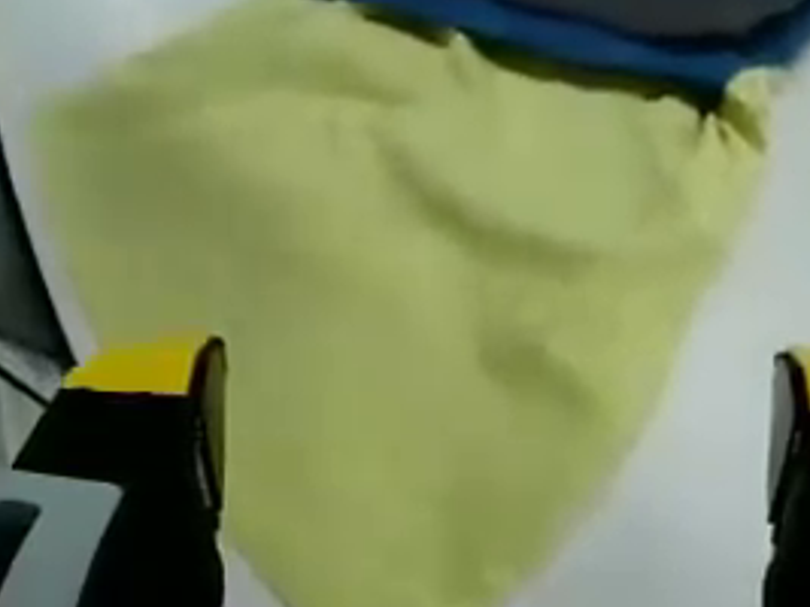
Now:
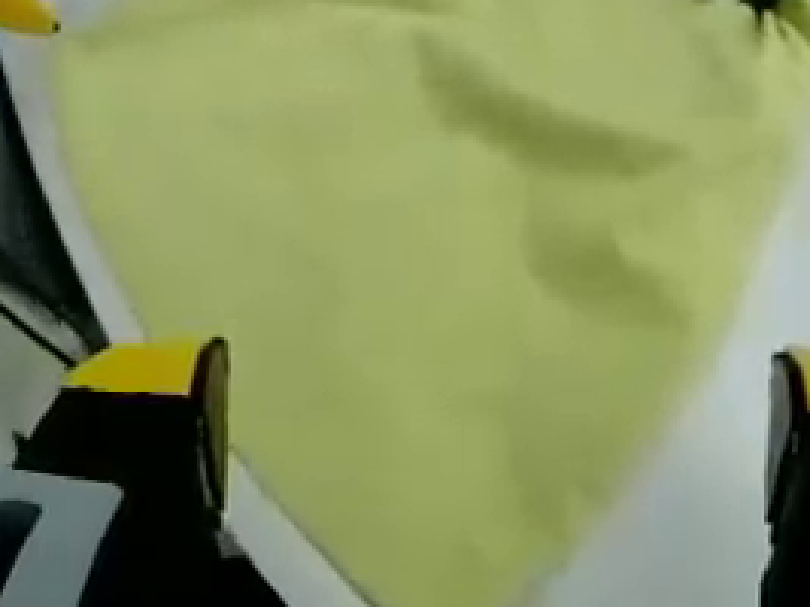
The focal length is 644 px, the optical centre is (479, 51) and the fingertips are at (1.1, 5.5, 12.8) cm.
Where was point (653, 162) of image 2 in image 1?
[587, 267]
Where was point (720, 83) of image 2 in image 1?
[658, 187]
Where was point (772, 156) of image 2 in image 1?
[703, 258]
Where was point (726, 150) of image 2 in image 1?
[659, 254]
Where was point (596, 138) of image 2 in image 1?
[534, 241]
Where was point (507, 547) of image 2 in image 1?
[444, 602]
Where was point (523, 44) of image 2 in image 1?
[476, 142]
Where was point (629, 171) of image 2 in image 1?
[564, 275]
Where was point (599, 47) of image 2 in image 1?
[546, 147]
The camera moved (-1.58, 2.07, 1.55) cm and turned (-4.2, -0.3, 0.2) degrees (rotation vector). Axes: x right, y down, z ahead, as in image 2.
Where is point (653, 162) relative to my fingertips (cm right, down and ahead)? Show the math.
Match in image 1: (587, 267)
Lens distortion: small
With the camera's turn undone = (587, 267) rotated by (4.2, 0.3, -0.2) degrees = (589, 215)
Disparity in x = 589 - 653 = -64 px
Pixels from centre = 589 - 479 = 110 px
Depth = (focal length · move right - pixels from centre · move ahead) / disparity = (644 · (-1.58) - 110 · 1.55) / (-64) = (-1017.52 - 170.5) / (-64) = -1188.02 / (-64) = 18.6 cm
Right of the camera ≈ 5.2 cm
Down from the camera ≈ 3.3 cm
Offset = (right, down, depth) - fingertips = (5.2, 3.3, 18.6) - (1.1, 5.5, 12.8) = (4.1, -2.2, 5.8) cm
Is that point where the fingertips would close? no
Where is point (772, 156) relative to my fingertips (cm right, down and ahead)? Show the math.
Match in image 1: (703, 258)
Lens distortion: too large to triangulate
Depth by eye ≈ 17.8 cm
Right of the camera ≈ 8.8 cm
Down from the camera ≈ 3.2 cm
Offset = (right, down, depth) - fingertips = (8.8, 3.2, 17.8) - (1.1, 5.5, 12.8) = (7.7, -2.3, 5.0) cm
Is that point where the fingertips would close? no
